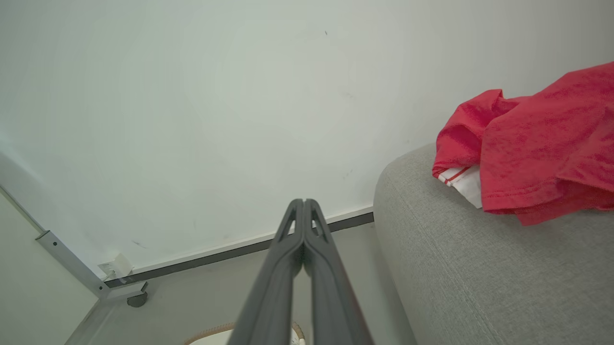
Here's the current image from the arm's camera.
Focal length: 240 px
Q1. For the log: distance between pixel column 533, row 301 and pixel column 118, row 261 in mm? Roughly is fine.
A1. 1175 mm

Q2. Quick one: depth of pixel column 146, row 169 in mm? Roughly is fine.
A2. 729 mm

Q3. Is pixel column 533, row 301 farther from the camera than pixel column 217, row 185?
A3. no

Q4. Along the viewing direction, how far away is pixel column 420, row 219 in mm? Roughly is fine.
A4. 320 mm

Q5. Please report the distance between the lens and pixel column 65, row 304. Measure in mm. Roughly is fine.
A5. 713 mm

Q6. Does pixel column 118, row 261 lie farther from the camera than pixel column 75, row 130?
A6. yes

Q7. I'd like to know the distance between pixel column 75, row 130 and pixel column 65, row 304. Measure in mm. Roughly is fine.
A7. 558 mm

